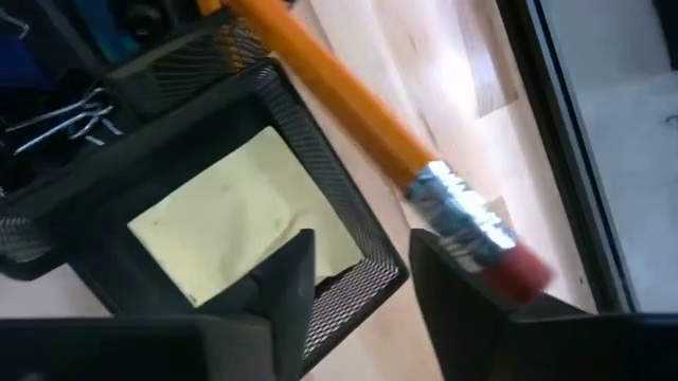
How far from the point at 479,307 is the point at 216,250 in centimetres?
12.2

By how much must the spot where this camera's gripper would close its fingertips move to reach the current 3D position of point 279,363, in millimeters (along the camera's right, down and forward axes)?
(-21, 13, -46)

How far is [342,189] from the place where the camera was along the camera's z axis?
0.17 m

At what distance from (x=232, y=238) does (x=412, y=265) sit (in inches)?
3.53

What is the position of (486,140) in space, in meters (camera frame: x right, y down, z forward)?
(0.096, -0.032, 0.223)

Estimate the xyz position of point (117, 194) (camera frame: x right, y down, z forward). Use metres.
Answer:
(-0.091, 0.002, 0.140)

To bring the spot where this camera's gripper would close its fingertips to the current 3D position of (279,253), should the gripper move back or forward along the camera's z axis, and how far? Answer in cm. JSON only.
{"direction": "back", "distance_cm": 2.3}

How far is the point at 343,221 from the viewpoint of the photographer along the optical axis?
178 millimetres

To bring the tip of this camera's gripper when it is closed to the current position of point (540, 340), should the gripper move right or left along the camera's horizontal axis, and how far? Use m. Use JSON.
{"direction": "right", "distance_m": 0.019}

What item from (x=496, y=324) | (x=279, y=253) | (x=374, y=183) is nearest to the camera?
(x=496, y=324)

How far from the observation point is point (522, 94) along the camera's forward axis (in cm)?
23.6

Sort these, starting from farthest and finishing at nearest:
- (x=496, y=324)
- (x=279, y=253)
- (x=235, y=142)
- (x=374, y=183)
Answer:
1. (x=374, y=183)
2. (x=235, y=142)
3. (x=279, y=253)
4. (x=496, y=324)

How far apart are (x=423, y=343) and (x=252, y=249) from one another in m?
0.12

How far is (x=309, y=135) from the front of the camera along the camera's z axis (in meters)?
0.17

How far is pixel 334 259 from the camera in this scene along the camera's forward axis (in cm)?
17.7

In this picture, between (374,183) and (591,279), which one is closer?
(374,183)

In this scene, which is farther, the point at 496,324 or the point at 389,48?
the point at 389,48

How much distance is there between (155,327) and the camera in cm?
3.5

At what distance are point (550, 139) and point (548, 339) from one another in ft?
0.78

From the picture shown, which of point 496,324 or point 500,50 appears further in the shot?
point 500,50

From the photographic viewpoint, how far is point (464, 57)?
218 millimetres

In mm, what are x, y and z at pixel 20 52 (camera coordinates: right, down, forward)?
(-115, -50, 124)

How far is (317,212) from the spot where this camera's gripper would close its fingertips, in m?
0.07

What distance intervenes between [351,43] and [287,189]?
0.287ft

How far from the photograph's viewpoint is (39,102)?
4.96 inches

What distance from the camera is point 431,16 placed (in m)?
0.21

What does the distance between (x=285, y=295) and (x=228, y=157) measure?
0.354 ft
